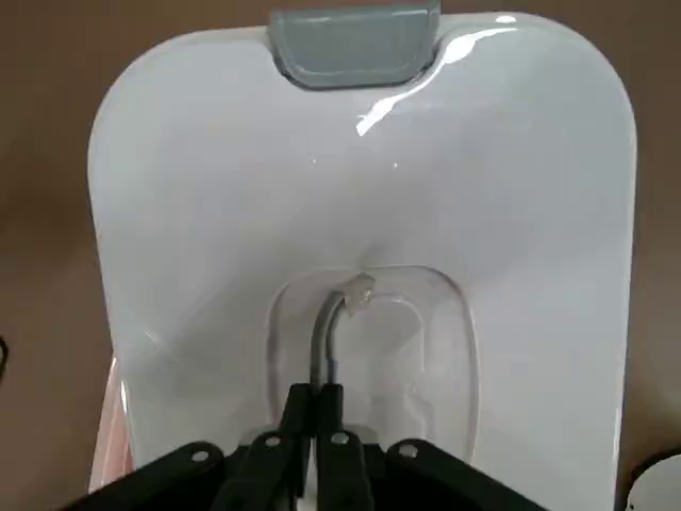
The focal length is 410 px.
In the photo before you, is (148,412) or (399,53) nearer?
(399,53)

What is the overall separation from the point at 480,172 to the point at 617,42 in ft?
1.143

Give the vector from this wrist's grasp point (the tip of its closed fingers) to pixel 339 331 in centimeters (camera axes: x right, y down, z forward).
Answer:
(0.8, -2.1, 3.1)

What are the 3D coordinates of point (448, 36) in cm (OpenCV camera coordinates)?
(4.1, -8.6, 15.9)

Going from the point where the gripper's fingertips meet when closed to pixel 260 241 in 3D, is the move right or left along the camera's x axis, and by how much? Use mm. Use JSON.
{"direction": "left", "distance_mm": 26}

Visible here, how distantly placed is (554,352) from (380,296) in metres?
0.084

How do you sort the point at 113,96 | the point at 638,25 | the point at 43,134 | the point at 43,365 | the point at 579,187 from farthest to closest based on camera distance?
the point at 43,365 > the point at 43,134 > the point at 638,25 > the point at 579,187 > the point at 113,96

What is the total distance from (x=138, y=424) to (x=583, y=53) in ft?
0.786

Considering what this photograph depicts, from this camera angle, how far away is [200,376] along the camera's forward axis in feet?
0.599

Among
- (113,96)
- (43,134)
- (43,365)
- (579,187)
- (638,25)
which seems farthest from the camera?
(43,365)

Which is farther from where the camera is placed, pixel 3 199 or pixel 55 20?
pixel 3 199

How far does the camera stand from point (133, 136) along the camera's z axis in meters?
0.156

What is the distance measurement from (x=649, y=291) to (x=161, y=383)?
52.0 centimetres

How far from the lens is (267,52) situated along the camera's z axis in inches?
6.15

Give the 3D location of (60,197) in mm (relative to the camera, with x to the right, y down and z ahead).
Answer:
(-303, -64, 439)

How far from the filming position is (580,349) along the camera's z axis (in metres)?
0.186

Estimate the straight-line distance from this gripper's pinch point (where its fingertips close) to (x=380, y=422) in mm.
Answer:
50

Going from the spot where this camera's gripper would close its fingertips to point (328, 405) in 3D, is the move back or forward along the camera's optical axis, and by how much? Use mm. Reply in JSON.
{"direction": "back", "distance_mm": 23}

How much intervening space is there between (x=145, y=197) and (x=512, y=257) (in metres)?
0.156

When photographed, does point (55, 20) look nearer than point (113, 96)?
No

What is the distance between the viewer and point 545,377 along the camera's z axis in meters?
0.188

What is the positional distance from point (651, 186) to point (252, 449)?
1.634ft

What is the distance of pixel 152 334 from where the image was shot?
0.176 metres

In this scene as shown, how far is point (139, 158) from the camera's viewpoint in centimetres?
15.8

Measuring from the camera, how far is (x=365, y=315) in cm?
18.6

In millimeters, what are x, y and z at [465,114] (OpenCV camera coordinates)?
(50, -58, 166)

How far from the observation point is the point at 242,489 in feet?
0.269
